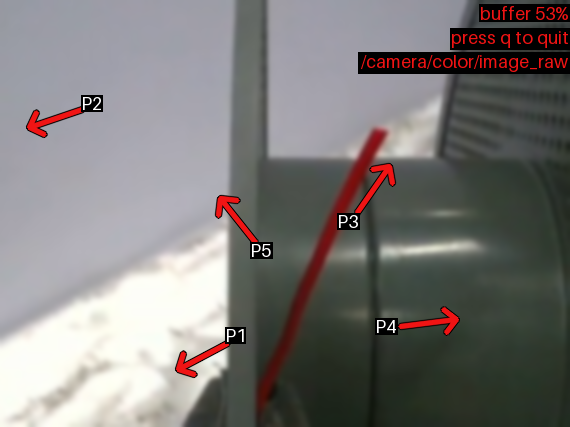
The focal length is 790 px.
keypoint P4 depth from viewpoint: 15.3 centimeters
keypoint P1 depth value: 71.0 centimeters
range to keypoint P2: 61.9 centimeters
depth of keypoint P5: 81.2 centimeters
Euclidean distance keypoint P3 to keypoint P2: 49.9 centimeters
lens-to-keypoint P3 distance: 17.4 centimeters
